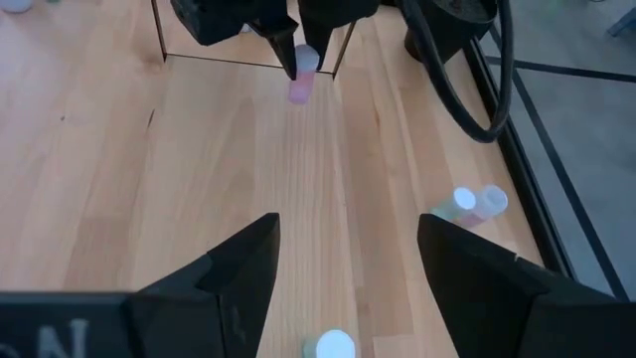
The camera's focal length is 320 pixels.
(1) Is the round whitish cap near <464, 199> less than 52 centimetres from the gripper's fingertips? Yes or no?
Solution: Yes
(2) Is the small bottle near <491, 205> less than 16 centimetres from the gripper's fingertips? Yes or no?
Solution: No
